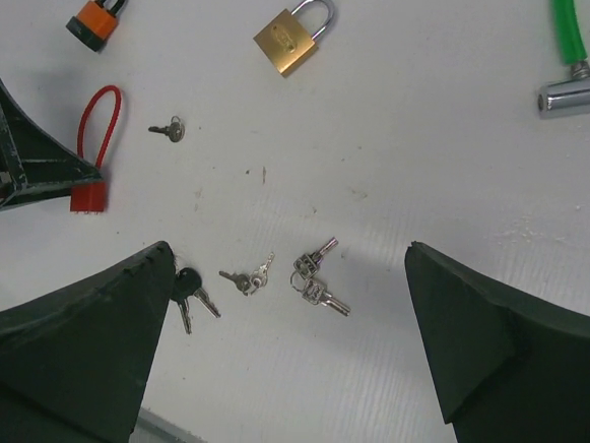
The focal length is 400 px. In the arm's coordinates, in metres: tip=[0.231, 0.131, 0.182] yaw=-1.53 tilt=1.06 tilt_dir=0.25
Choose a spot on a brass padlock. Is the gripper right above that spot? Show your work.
Brass padlock: at (284, 41)
Where the gripper would land: (368, 254)
Offset right in the image ≈ -0.063 m
Offset up in the image ≈ 0.181 m
Image right, in the arm's axes = (cos(yaw), sin(yaw)) = (cos(-1.53), sin(-1.53)) = (0.041, -0.999)
Image up, in the arm's axes = (-sin(yaw), cos(yaw)) = (0.999, 0.041)
Move = offset right × image right + offset up × image up = -0.063 × (0.041, -0.999) + 0.181 × (0.999, 0.041) = (0.178, 0.070) m
Goal = tip + move = (0.231, 0.131) + (0.178, 0.070) = (0.409, 0.201) m
Distance to move = √(0.178² + 0.070²) = 0.191 m
Lined up (within 0.02 m)? 0.191 ≥ 0.02, so no
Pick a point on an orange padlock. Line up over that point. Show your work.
Orange padlock: at (94, 23)
Where the gripper would land: (368, 254)
Offset right in the image ≈ -0.280 m
Offset up in the image ≈ 0.244 m
Image right, in the arm's axes = (cos(yaw), sin(yaw)) = (cos(-1.53), sin(-1.53)) = (0.041, -0.999)
Image up, in the arm's axes = (-sin(yaw), cos(yaw)) = (0.999, 0.041)
Move = offset right × image right + offset up × image up = -0.280 × (0.041, -0.999) + 0.244 × (0.999, 0.041) = (0.232, 0.290) m
Goal = tip + move = (0.231, 0.131) + (0.232, 0.290) = (0.463, 0.421) m
Distance to move = √(0.232² + 0.290²) = 0.371 m
Already lined up (within 0.02 m)? 0.371 ≥ 0.02, so no
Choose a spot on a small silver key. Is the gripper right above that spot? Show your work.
Small silver key: at (174, 130)
Where the gripper would land: (368, 254)
Offset right in the image ≈ -0.184 m
Offset up in the image ≈ 0.120 m
Image right, in the arm's axes = (cos(yaw), sin(yaw)) = (cos(-1.53), sin(-1.53)) = (0.041, -0.999)
Image up, in the arm's axes = (-sin(yaw), cos(yaw)) = (0.999, 0.041)
Move = offset right × image right + offset up × image up = -0.184 × (0.041, -0.999) + 0.120 × (0.999, 0.041) = (0.112, 0.189) m
Goal = tip + move = (0.231, 0.131) + (0.112, 0.189) = (0.343, 0.320) m
Distance to move = √(0.112² + 0.189²) = 0.220 m
Lined up (within 0.02 m)? 0.220 ≥ 0.02, so no
